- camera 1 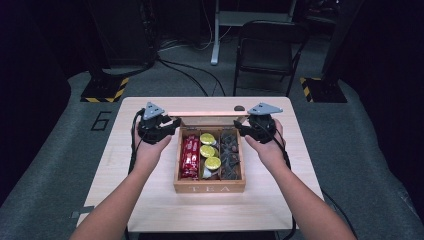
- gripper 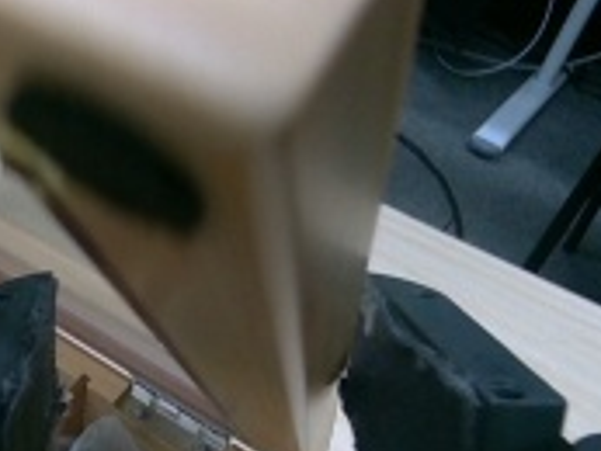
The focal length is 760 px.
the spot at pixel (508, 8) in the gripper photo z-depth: 205 centimeters.
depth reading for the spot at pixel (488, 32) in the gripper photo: 210 centimeters.
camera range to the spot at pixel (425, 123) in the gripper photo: 180 centimeters.
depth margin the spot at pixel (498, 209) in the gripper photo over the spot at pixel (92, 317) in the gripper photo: 136 centimeters.
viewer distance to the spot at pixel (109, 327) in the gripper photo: 25 centimeters.
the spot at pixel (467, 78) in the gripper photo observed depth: 200 centimeters.
